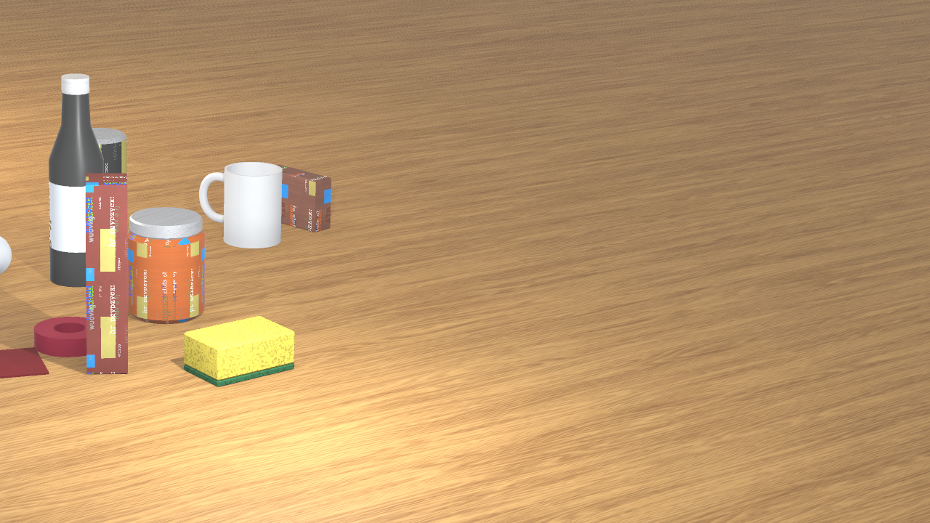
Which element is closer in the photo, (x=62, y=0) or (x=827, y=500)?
(x=827, y=500)

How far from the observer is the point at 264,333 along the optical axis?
208.1cm

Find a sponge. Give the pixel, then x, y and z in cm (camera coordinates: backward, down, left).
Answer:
[238,351], at (-205.0, 8.7, 22.1)

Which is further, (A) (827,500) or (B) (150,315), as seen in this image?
(B) (150,315)

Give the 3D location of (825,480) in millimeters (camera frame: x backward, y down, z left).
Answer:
(-1888, 197, -324)

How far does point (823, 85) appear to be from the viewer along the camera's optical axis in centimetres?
354.4

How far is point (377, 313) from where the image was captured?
89.89 inches

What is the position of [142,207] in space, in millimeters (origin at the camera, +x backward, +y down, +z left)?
(-2643, -68, 405)

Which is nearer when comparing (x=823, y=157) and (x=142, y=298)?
(x=142, y=298)

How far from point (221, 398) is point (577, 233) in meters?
0.72

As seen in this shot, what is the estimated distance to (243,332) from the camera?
2082 mm

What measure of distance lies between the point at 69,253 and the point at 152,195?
0.39m

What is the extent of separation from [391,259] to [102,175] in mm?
515

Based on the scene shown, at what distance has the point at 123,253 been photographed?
203.2cm

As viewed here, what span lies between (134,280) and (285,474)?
0.44 metres

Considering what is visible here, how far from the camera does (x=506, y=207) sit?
2.72 metres

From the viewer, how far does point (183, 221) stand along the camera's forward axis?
86.73 inches

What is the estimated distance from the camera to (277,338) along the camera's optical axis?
2.08 metres
